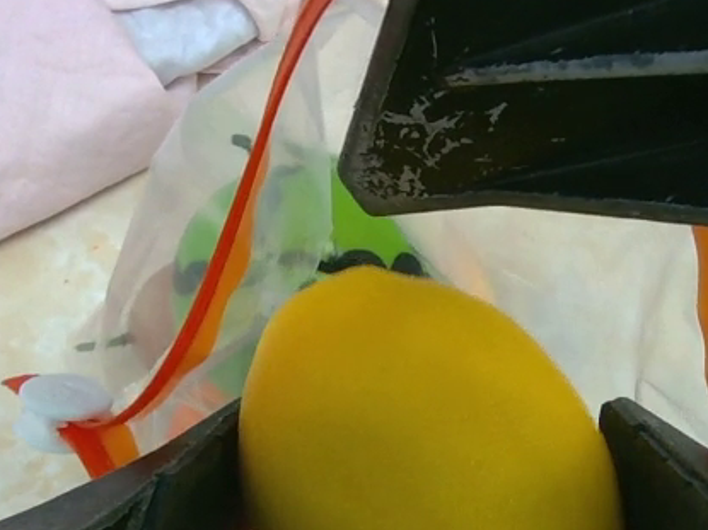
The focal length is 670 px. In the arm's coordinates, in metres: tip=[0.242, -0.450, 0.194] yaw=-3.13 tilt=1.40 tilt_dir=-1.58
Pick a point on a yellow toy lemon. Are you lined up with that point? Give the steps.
Yellow toy lemon: at (430, 486)
Spot straight below the gripper: (434, 415)
Offset right in the image ≈ -0.004 m
Offset up in the image ≈ -0.026 m
Image right, in the arm's axes = (cos(yaw), sin(yaw)) = (cos(-3.13), sin(-3.13)) = (-1.000, -0.012)
Image up, in the arm's axes = (-sin(yaw), cos(yaw)) = (0.012, -1.000)
Move = offset right × image right + offset up × image up = -0.004 × (-1.000, -0.012) + (-0.026) × (0.012, -1.000) = (0.004, 0.026) m
Target = tip + move = (0.242, -0.450) + (0.004, 0.026) = (0.246, -0.424) m
Distance to move = √(0.004² + 0.026²) = 0.026 m
Lined up (within 0.02 m)? 0.026 ≥ 0.02, so no
